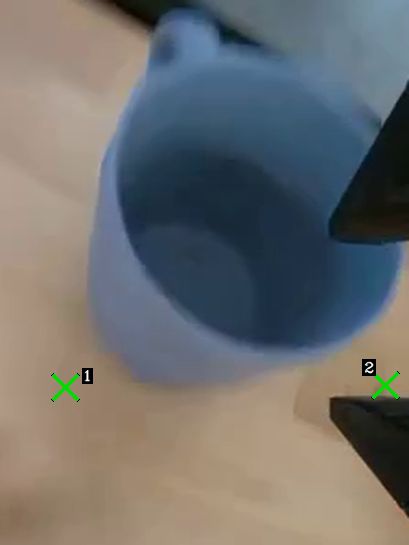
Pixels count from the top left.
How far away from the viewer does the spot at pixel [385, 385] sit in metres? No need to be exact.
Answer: 0.28m
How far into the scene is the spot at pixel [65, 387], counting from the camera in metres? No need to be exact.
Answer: 0.23m
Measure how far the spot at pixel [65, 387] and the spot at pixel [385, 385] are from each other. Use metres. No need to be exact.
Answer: 0.15m
